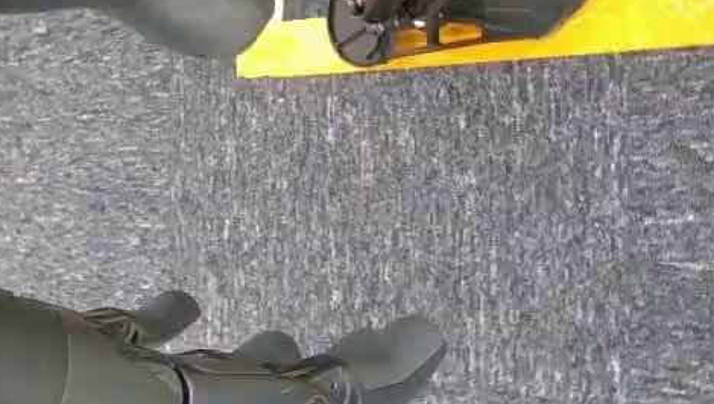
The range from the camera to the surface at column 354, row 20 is 61 cm.
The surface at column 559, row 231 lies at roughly 57 cm from the camera.
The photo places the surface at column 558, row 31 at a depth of 56 cm.
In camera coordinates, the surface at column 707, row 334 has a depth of 54 cm.
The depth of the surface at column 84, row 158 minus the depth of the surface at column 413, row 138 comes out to 16 cm.
